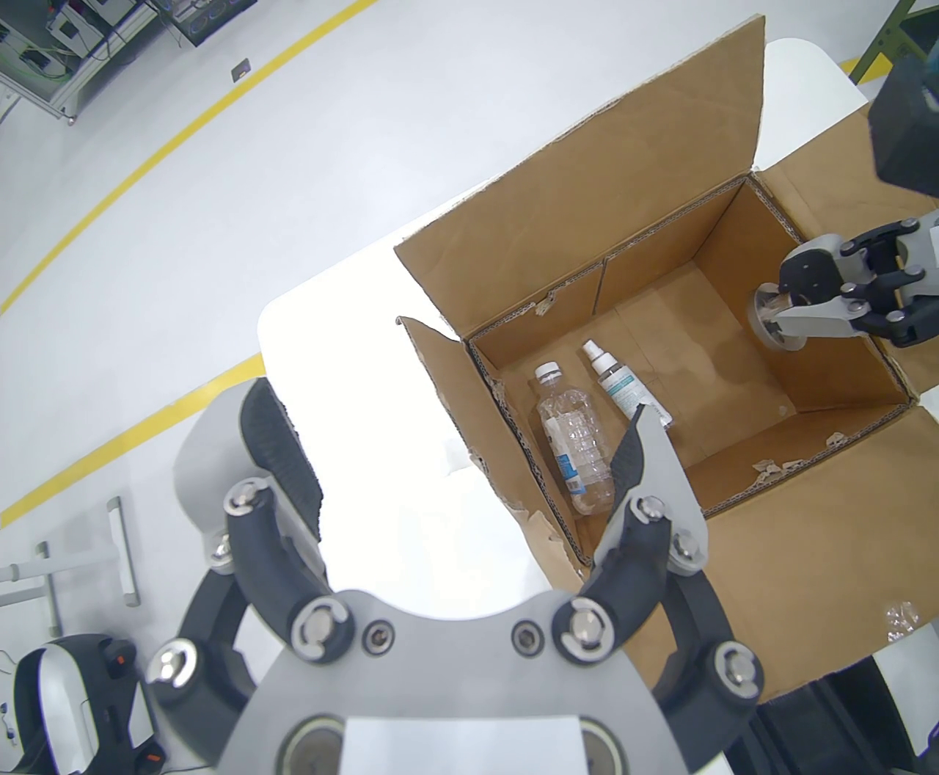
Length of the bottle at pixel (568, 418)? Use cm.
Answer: 18.6 cm
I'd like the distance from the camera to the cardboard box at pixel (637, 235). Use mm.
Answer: 321 mm
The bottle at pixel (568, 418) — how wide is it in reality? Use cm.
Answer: 6.4 cm
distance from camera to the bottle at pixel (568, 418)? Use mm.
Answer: 416 mm
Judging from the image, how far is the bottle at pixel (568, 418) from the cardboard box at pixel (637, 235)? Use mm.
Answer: 205 mm
